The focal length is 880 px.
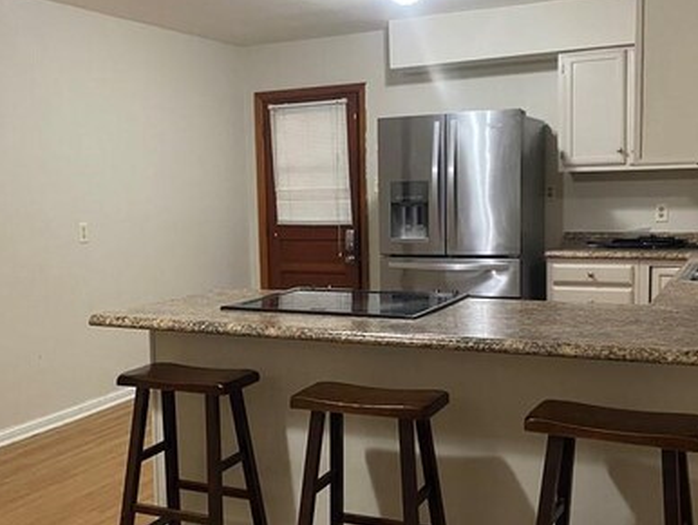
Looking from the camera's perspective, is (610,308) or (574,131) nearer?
(610,308)

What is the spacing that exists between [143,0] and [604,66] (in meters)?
2.60

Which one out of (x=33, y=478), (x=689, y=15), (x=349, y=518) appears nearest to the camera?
(x=689, y=15)

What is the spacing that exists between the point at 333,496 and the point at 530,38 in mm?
3480

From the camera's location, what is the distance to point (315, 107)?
6.30m

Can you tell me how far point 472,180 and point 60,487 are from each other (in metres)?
2.79

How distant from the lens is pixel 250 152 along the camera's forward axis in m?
6.53

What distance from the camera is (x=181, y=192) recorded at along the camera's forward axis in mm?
5837

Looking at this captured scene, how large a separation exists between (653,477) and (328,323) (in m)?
1.00

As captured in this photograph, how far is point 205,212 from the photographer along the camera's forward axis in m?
6.08

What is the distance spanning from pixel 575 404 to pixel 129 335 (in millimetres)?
3529

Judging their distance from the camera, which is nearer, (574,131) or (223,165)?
(574,131)

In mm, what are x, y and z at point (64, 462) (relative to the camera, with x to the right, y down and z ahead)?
(-1356, 951, 4100)

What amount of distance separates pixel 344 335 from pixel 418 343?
230 millimetres

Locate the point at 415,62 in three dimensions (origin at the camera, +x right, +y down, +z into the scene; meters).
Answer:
(0.40, -1.23, 5.54)

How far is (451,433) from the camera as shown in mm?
2685

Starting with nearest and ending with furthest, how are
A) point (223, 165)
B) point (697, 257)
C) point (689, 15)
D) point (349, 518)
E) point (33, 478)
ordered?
point (689, 15) → point (349, 518) → point (33, 478) → point (697, 257) → point (223, 165)

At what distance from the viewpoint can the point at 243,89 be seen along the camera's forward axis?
6.48 metres

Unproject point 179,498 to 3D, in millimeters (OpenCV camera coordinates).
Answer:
(-609, 850, 3120)

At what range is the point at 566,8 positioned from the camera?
5.16 m

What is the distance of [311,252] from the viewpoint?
6.40 metres

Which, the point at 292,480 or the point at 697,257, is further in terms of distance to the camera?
the point at 697,257

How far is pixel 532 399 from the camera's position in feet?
8.40
